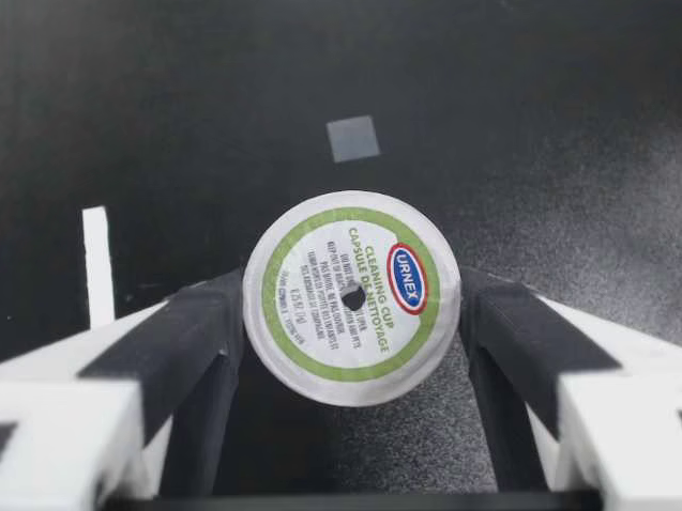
- Tell me the distance from the viewpoint to the spot at 153,39.
- 11.1 inches
- What depth would a depth sensor at the camera report for the spot at 87,267?
- 10.0 inches
- How much further away from here is the spot at 434,28 than the spot at 387,460?
- 2.0 inches
